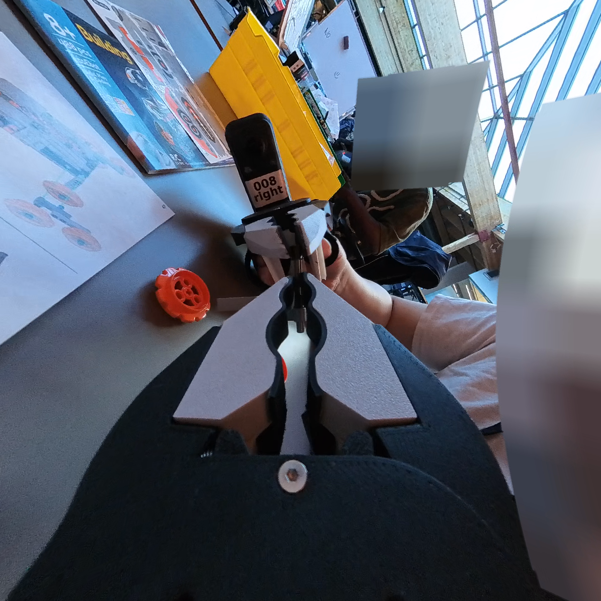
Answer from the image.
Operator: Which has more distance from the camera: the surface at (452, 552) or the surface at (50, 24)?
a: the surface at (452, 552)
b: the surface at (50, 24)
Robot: b
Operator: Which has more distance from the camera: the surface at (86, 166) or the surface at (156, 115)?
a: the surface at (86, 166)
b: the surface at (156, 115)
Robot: b
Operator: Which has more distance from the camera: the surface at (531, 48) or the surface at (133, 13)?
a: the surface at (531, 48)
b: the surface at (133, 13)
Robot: a
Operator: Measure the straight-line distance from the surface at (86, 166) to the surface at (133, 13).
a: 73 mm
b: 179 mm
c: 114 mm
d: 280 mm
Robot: d
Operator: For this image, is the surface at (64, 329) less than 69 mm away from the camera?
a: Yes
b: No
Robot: b
